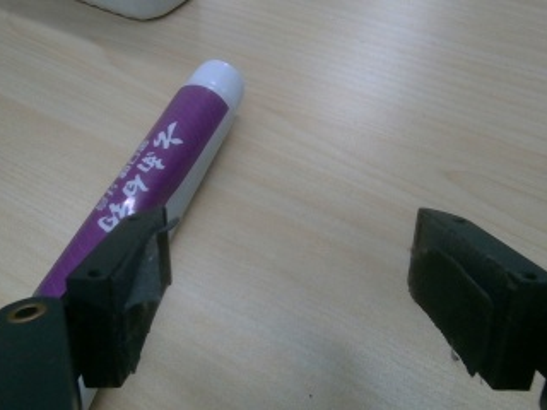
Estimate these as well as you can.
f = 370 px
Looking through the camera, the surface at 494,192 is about 18 centimeters away.
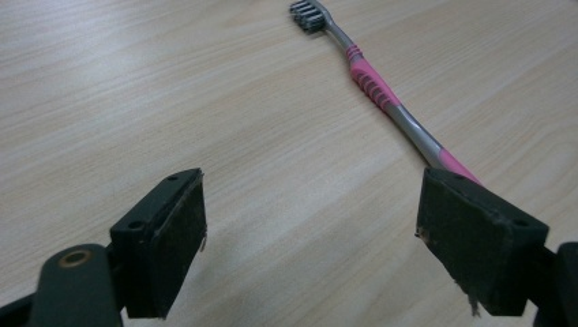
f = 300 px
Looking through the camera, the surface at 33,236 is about 11 centimeters away.
